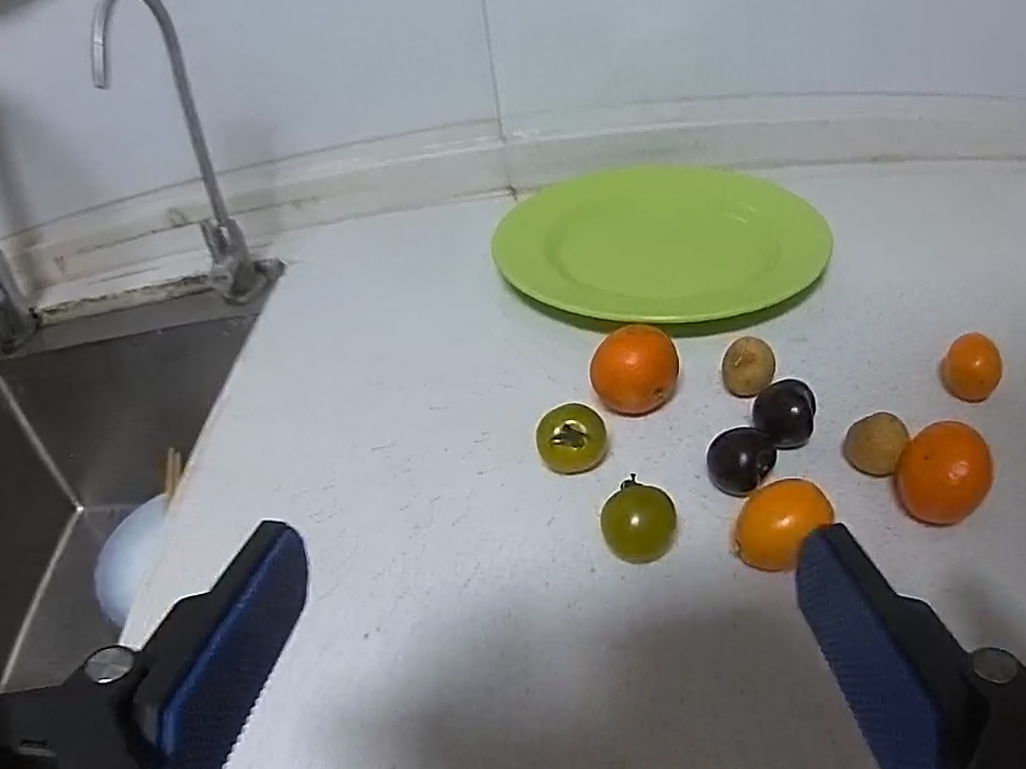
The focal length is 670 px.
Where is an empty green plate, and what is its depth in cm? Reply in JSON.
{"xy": [663, 247], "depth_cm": 42.8}
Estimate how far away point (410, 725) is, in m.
0.190
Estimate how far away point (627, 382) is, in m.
0.287
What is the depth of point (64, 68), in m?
0.445
